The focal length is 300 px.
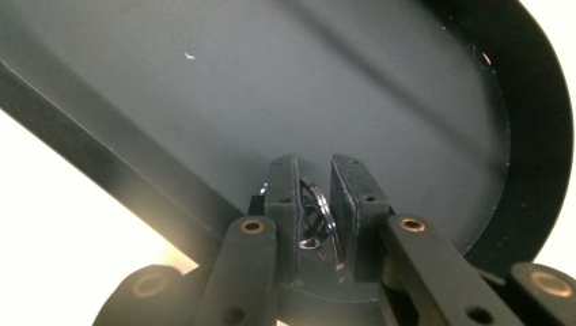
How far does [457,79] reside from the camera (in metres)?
0.139

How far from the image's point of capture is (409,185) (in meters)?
0.143

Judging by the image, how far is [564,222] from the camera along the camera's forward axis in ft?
0.481

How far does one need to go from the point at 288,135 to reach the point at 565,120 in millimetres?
115

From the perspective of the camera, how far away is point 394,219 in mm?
75

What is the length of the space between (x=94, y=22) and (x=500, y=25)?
0.579ft

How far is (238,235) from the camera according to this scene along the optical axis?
0.069 metres

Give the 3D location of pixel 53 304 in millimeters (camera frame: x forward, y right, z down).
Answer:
(137, -109, 66)

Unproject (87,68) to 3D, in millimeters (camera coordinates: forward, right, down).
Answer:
(131, -89, -43)

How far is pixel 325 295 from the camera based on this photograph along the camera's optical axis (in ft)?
0.445

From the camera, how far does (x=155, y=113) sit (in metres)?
0.134

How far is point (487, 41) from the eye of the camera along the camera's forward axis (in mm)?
134

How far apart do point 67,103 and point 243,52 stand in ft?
0.271

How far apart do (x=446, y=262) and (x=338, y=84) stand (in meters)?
0.097
